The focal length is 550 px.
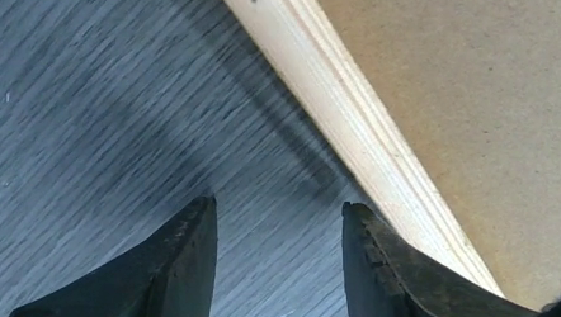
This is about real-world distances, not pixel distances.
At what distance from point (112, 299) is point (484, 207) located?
0.120 meters

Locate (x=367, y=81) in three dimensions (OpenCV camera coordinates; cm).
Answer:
(2.2, -2.0, 13.9)

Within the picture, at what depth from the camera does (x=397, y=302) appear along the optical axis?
79 millimetres

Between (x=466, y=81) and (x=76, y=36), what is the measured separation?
3.83 inches

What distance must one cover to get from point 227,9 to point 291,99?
0.028 metres

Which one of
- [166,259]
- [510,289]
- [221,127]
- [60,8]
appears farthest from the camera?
[510,289]

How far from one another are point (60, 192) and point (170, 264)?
58 millimetres

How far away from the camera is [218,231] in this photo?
6.08 inches

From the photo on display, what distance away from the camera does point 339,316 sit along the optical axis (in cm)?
17.8

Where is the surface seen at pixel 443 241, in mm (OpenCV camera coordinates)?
(49, 25, 163)

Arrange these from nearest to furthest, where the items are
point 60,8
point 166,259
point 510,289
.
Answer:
point 166,259 < point 60,8 < point 510,289

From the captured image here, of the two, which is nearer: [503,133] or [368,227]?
[368,227]

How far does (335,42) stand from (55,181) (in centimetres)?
7.8

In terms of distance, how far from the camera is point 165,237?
11.0cm

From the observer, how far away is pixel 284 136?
0.475 ft

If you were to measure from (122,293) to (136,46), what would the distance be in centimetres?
6.5

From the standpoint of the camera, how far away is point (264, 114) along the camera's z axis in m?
0.141

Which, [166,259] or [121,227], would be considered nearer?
[166,259]

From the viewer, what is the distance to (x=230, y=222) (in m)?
0.154

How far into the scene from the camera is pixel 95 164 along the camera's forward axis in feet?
0.454

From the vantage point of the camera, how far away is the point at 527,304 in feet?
0.612

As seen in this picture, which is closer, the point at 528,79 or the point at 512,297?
the point at 528,79

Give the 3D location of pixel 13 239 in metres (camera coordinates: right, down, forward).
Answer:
(-0.069, 0.021, 0.143)
